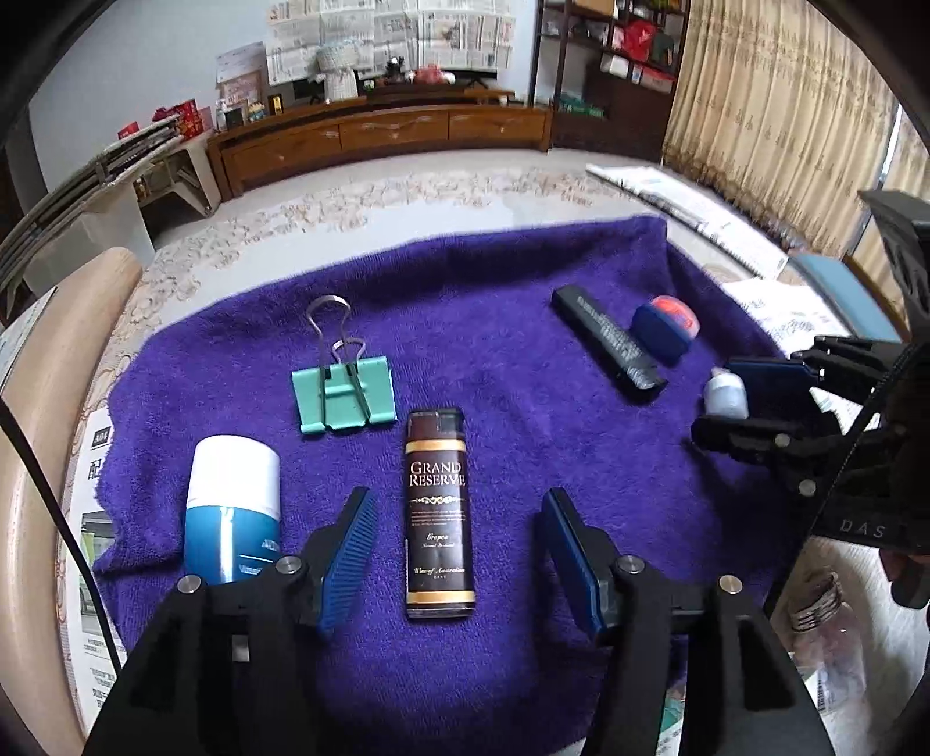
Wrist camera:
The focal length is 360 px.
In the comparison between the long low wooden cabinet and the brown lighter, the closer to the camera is the brown lighter.
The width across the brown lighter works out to 2 centimeters.
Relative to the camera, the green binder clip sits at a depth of 14 centimeters.
